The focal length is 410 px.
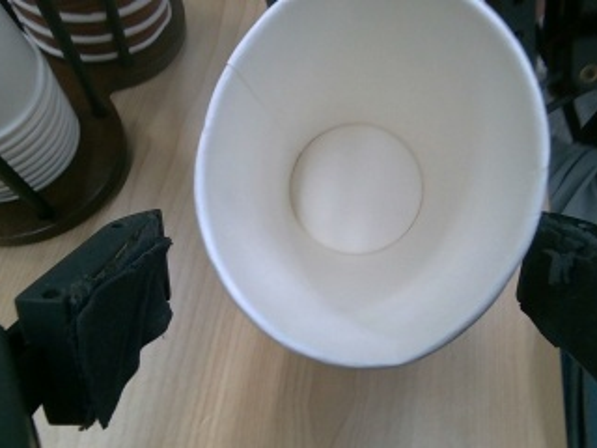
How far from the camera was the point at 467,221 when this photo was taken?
0.098 meters

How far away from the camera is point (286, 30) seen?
90mm

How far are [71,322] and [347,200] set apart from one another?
8.6cm

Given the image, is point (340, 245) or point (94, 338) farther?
point (340, 245)

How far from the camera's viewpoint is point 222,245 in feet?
0.288

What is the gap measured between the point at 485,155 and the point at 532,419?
183mm

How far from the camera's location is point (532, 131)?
0.079 meters

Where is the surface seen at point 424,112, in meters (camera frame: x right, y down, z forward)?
(0.034, -0.030, 0.108)

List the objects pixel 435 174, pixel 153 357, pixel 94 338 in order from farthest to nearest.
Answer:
1. pixel 153 357
2. pixel 435 174
3. pixel 94 338

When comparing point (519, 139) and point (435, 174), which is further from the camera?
point (435, 174)

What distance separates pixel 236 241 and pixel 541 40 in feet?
0.384

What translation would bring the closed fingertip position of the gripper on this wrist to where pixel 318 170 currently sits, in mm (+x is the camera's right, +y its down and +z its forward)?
(-5, -23, 16)

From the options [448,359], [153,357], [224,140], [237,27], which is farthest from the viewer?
[237,27]

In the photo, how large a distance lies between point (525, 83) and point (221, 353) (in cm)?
17.2

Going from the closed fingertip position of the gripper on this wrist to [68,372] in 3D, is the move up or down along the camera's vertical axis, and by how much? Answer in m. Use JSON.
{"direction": "down", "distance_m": 0.018}

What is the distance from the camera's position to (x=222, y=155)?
3.64 inches

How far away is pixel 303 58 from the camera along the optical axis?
0.325 feet

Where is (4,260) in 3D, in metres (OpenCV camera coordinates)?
(-0.146, 0.018, 0.200)

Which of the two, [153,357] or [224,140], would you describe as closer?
[224,140]

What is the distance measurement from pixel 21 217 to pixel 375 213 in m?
0.176

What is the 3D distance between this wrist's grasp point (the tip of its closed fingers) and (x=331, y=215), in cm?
1.9

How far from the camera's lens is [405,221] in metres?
0.127

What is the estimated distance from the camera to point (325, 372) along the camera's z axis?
20.2 centimetres

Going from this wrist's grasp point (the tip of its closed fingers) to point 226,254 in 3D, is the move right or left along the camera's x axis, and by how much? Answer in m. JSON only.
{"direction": "left", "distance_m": 0.027}

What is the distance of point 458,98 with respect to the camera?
95 millimetres

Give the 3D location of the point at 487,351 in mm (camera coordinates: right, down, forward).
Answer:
(103, 70, 218)

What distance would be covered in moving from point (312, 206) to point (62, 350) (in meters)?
0.082
